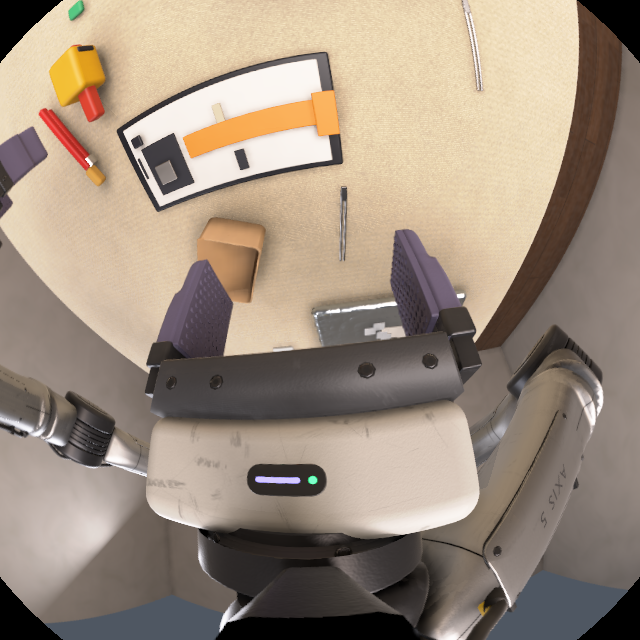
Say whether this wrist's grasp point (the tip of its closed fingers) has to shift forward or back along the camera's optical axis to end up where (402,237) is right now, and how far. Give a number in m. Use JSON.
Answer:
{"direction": "back", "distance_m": 0.024}

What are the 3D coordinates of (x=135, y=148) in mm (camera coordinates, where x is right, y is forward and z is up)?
(-235, 198, 219)

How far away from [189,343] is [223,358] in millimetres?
35

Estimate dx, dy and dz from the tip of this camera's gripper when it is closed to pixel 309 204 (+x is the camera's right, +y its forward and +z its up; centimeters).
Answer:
(-0.6, 19.4, 13.6)

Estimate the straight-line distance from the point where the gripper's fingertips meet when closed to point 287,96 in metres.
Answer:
0.227

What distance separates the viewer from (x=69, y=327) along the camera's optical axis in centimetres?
125.7

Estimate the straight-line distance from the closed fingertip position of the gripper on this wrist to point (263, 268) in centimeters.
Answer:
30.7

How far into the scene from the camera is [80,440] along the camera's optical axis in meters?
0.202

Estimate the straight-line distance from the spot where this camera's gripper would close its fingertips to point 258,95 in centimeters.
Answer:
23.4

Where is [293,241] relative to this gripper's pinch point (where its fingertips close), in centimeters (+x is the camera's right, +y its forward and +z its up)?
(-3.3, 24.5, 9.6)

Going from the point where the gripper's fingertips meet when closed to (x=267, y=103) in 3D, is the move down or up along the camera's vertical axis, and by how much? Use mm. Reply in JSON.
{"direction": "up", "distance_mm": 212}

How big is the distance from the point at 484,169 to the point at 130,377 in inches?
110.90

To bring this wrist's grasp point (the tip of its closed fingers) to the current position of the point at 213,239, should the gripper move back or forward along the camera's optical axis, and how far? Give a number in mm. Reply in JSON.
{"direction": "forward", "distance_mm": 163}

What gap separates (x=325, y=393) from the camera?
0.061m

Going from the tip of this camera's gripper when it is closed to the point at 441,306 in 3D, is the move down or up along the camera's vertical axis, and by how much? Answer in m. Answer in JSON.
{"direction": "down", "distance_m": 0.022}

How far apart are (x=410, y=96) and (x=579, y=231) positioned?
2030 millimetres

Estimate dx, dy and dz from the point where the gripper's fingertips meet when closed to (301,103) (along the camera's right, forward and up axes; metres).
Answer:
(-0.011, 0.067, 0.208)

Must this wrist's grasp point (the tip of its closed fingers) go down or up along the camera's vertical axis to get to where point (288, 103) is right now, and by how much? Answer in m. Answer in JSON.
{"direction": "up", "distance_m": 0.212}

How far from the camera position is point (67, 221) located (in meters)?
0.259

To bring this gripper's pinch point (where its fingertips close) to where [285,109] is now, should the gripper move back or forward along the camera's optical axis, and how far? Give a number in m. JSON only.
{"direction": "forward", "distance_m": 0.072}
